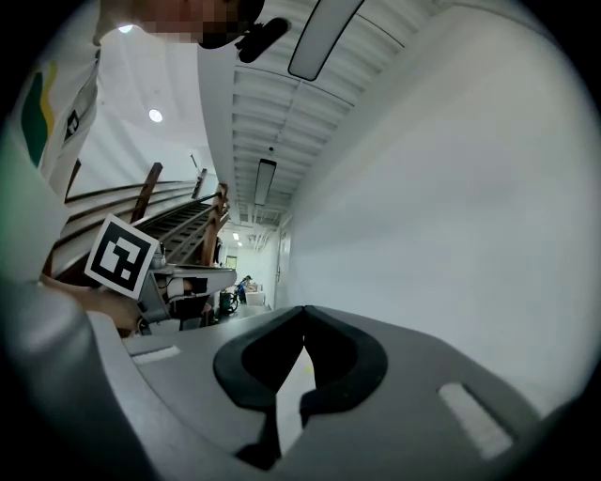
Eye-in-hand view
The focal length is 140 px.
> State how much farther from the camera the surface at (x=243, y=267) is than the surface at (x=395, y=145). Answer in m. Number only.
4.6
> Please report the distance between the lens and the surface at (x=313, y=196). Answer in m. Number only.
1.7
> Is it the surface at (x=326, y=232) or the surface at (x=303, y=178) that's farther from the camera?
surface at (x=303, y=178)
